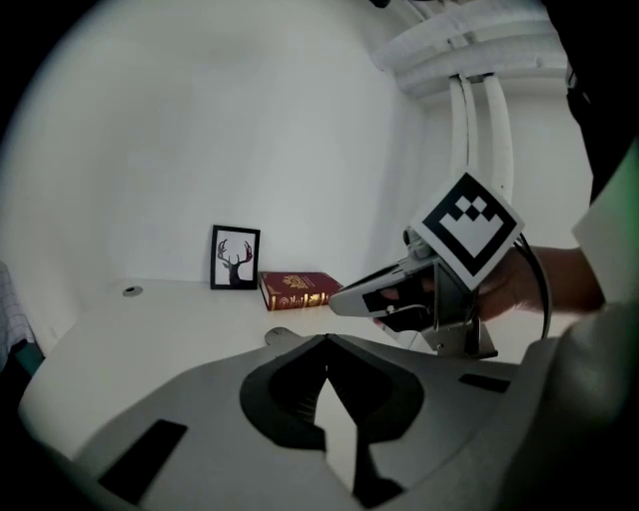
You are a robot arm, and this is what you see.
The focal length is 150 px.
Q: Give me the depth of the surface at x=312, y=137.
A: Roughly 0.461 metres.
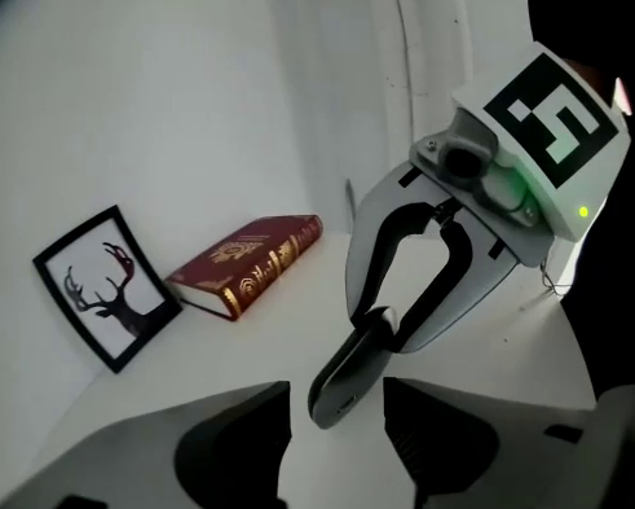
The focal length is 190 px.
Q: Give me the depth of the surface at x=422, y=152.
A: Roughly 0.119 metres.
